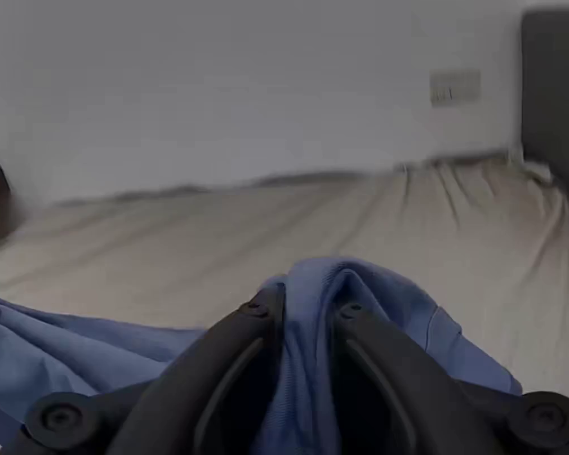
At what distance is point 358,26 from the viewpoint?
0.766 metres

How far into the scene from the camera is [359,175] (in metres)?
0.927

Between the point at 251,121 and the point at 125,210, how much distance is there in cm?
50.3

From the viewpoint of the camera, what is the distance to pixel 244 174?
1073 millimetres

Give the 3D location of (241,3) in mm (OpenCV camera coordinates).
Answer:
(-133, -631, 754)

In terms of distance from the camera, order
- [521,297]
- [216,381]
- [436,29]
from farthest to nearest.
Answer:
1. [436,29]
2. [521,297]
3. [216,381]

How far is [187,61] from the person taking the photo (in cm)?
86.5

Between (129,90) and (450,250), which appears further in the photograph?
(129,90)

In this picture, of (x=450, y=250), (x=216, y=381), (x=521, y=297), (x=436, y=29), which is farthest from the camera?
(x=436, y=29)

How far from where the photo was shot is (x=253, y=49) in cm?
83.3

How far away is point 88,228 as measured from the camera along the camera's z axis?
0.900 m

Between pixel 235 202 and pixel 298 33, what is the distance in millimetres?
523

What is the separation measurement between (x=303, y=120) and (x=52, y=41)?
98.3 cm

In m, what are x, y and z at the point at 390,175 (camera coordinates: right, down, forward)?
(0.309, -0.146, 0.894)

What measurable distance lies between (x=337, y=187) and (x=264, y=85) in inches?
14.88

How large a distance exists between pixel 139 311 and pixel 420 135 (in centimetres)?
92.8

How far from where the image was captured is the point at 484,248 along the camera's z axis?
56.5cm

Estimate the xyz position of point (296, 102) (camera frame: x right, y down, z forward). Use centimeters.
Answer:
(3.3, -37.8, 91.8)

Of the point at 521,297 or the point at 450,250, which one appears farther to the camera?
the point at 450,250

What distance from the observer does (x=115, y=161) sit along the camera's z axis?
1095 millimetres

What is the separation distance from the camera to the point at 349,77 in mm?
858

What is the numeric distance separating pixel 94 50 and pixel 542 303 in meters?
1.374
